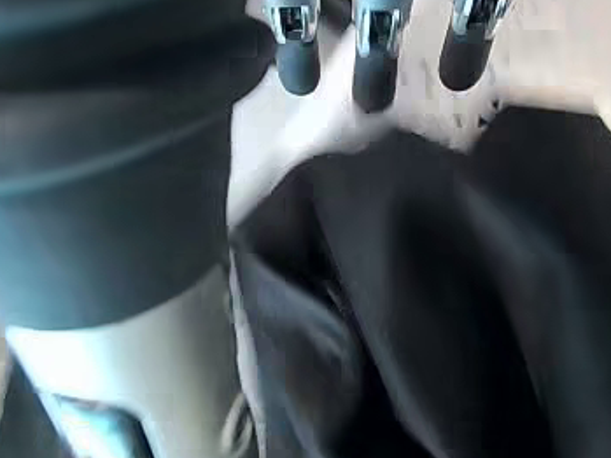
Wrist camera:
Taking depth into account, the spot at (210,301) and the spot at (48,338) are 22 millimetres apart.
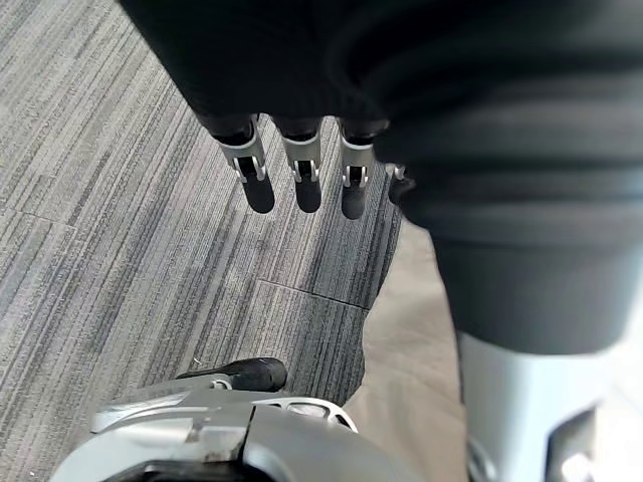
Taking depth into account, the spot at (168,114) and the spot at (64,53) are 217 millimetres apart.
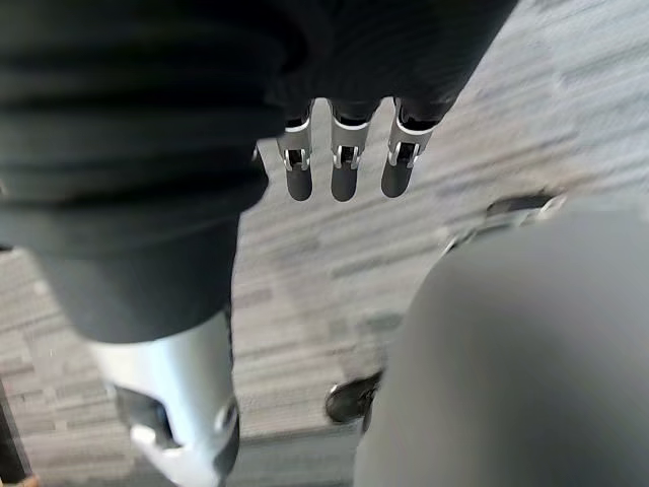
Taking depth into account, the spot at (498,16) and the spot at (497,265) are 155 millimetres apart.
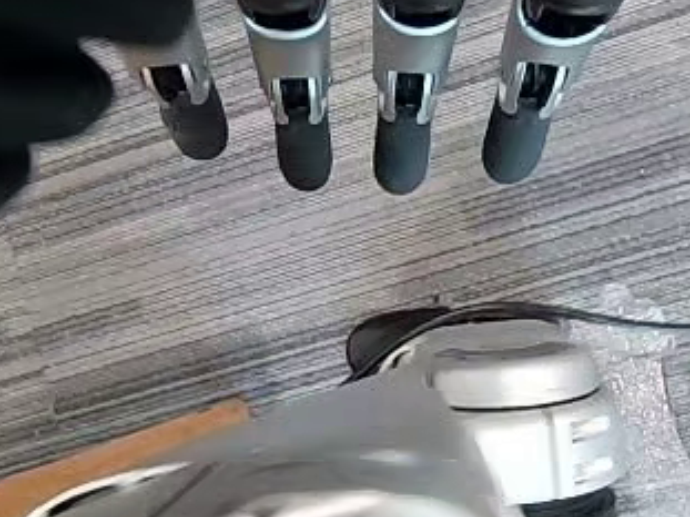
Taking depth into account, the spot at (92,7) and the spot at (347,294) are 550 millimetres apart.
